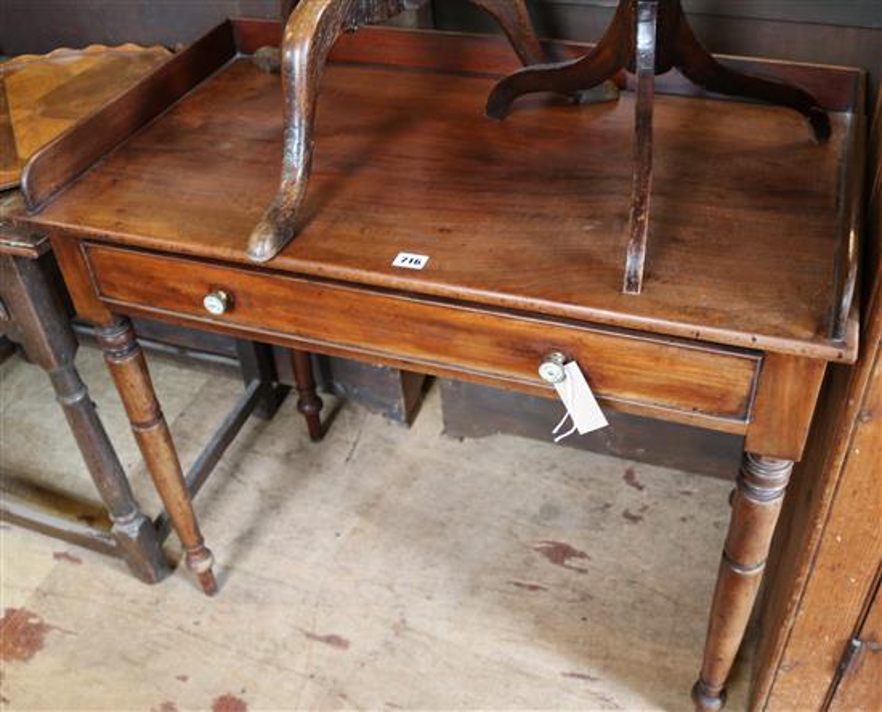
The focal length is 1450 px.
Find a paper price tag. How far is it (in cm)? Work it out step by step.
Position in the image: (578, 403)
Opposite edges: (570, 361), (584, 433)
Apparent size = sqrt((584 - 570)**2 + (433 - 361)**2) = 73 px
Actual size ~ 7.8 cm
Depth = focal length * actual size / apparent size = 1450 * 7.8 / 73 = 154.9 cm
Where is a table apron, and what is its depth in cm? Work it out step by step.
Position in the image: (435, 334)
Opposite edges: (89, 267), (752, 392)
Apparent size = sqrt((752 - 89)**2 + (392 - 267)**2) = 675 px
Actual size ~ 73.4 cm
Depth = focal length * actual size / apparent size = 1450 * 73.4 / 675 = 157.7 cm
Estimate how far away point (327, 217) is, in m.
1.619
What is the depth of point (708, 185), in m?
1.614
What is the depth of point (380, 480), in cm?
233.9
